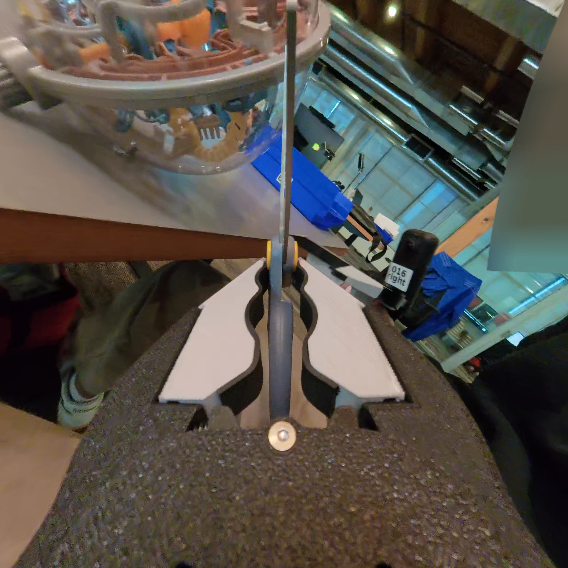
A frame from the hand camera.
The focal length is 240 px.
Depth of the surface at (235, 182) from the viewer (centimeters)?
38.3 cm.
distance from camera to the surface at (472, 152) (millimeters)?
4364 mm from the camera.
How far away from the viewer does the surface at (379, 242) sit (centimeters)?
The surface at (379, 242) sits about 177.1 cm away.
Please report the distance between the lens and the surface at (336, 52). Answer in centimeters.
Around 493.7 cm.
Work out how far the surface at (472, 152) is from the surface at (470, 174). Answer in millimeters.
About 576 mm, straight-line.
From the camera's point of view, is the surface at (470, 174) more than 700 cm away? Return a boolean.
false
